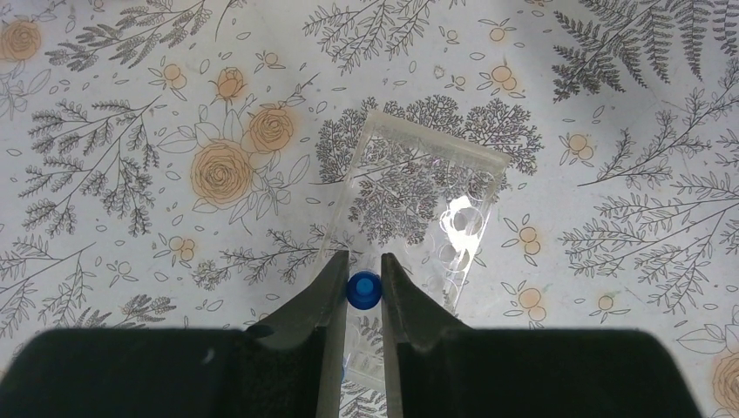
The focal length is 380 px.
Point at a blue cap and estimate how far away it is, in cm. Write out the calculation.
Position in the image: (362, 286)
Edge pixels: (364, 271), (364, 309)
Span in pixels = 309 - 271 = 38 px
Real span: about 1.4 cm
Depth = focal length * real span / span in pixels = 380 * 1.4 / 38 = 14.0 cm
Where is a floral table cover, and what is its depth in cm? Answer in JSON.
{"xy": [186, 104], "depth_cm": 23.2}
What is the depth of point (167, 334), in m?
0.033
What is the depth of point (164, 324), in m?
0.228
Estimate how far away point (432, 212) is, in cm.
22.1
